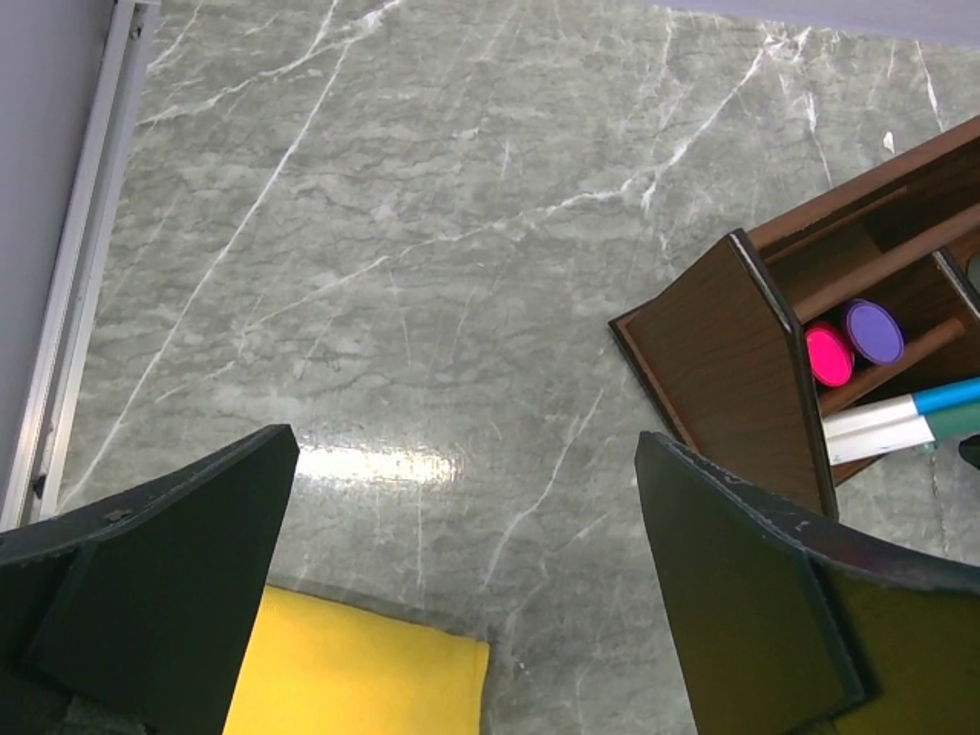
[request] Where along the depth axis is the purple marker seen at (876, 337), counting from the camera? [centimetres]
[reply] 22.9 centimetres.
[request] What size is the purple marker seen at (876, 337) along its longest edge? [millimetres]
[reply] 27 millimetres.
